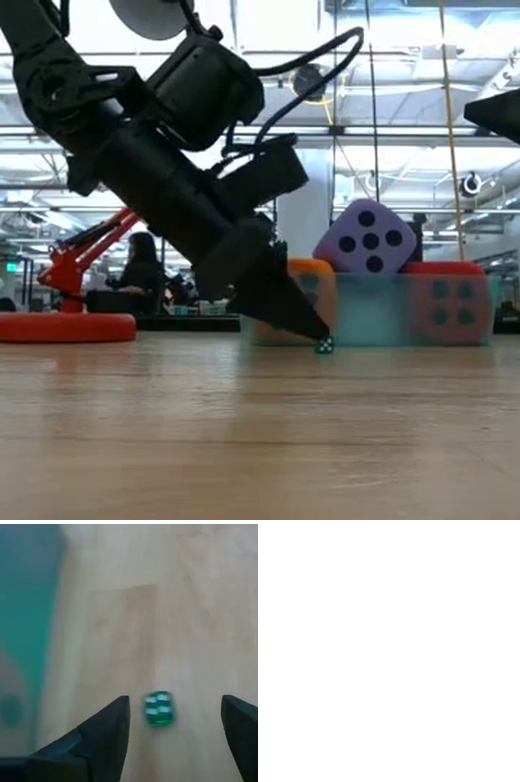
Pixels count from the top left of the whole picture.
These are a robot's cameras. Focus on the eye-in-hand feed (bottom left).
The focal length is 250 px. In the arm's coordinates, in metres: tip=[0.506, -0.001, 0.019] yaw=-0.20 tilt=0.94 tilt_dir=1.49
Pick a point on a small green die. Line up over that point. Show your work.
Small green die: pixel (158, 708)
Where the gripper would land: (178, 714)
Gap right in the image ≈ -0.009 m
Gap up in the image ≈ 0.002 m
Image right, in the arm's axes = (cos(yaw), sin(yaw)) = (cos(-0.20), sin(-0.20)) = (0.980, -0.199)
Image up, in the arm's axes = (-sin(yaw), cos(yaw)) = (0.199, 0.980)
Move = gap right × image right + gap up × image up = -0.009 × (0.980, -0.199) + 0.002 × (0.199, 0.980) = (-0.008, 0.004) m
Goal = tip + move = (0.506, -0.001) + (-0.008, 0.004) = (0.498, 0.003) m
Distance to move = √((-0.008)² + 0.004²) = 0.009 m
Already lined up (within 0.02 m)? 0.009 < 0.02, so yes
